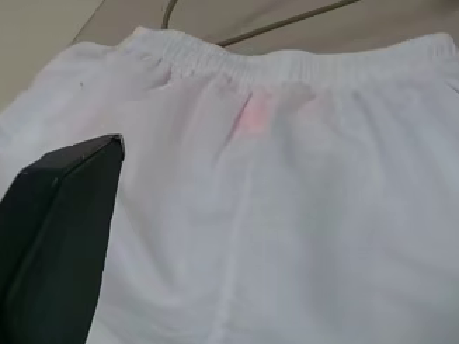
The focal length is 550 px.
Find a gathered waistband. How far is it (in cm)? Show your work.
Pixel: (188, 54)
Opposite edges: (146, 55), (456, 61)
Apparent size = sqrt((456 - 146)**2 + (61 - 55)**2) = 310 px
Real size ~ 21.2 cm
Distance = focal length * real size / apparent size = 550 * 21.2 / 310 = 37.6 cm
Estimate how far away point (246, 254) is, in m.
0.274
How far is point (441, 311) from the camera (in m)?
0.242
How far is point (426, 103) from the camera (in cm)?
32.5
